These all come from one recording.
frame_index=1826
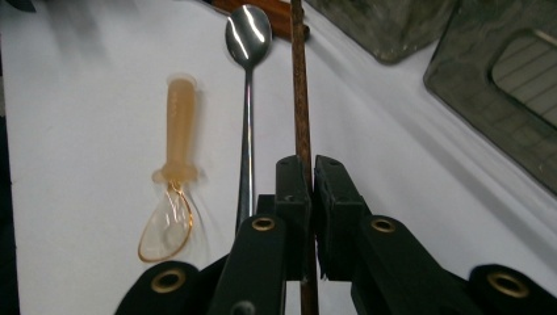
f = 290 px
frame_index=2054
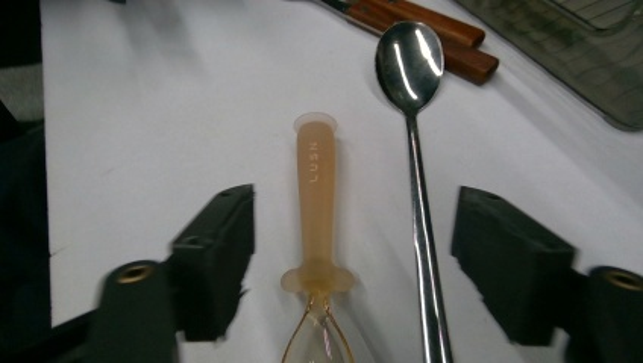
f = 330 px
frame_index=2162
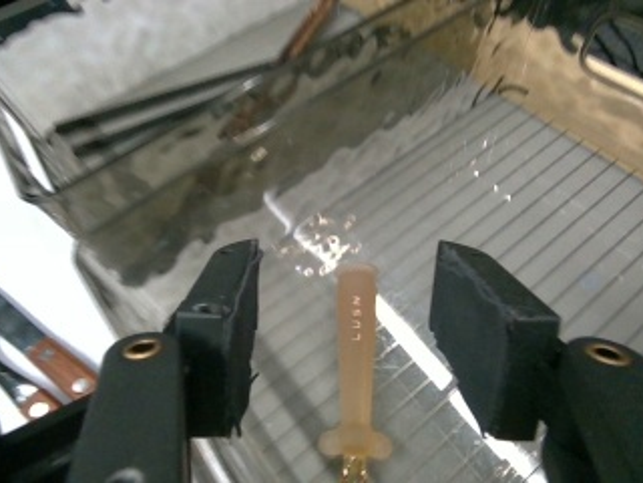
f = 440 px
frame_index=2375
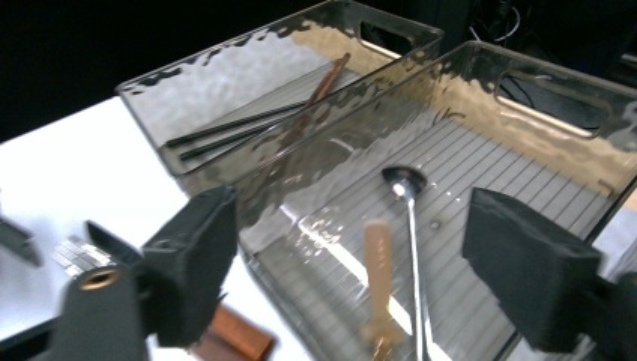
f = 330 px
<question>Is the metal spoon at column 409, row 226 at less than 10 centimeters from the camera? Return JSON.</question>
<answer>{"result": false}</answer>
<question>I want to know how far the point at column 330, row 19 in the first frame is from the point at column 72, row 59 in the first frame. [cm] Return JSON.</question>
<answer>{"result_cm": 23.0}</answer>
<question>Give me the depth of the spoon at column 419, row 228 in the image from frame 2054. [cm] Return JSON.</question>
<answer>{"result_cm": 13.8}</answer>
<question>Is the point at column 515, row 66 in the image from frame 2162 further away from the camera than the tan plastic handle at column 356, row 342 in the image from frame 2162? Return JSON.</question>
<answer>{"result": true}</answer>
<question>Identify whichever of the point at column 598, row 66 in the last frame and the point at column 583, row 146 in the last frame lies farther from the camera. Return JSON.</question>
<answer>{"result": "point at column 598, row 66 in the last frame"}</answer>
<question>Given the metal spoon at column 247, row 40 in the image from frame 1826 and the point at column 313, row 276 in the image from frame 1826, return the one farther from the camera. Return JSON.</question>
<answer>{"result": "metal spoon at column 247, row 40 in the image from frame 1826"}</answer>
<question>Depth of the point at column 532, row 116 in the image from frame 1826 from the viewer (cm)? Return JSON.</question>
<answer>{"result_cm": 13.1}</answer>
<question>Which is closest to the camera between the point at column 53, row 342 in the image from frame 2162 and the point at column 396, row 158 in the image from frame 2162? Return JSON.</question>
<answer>{"result": "point at column 53, row 342 in the image from frame 2162"}</answer>
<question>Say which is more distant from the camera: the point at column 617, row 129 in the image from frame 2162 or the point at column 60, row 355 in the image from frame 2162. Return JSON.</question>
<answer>{"result": "point at column 617, row 129 in the image from frame 2162"}</answer>
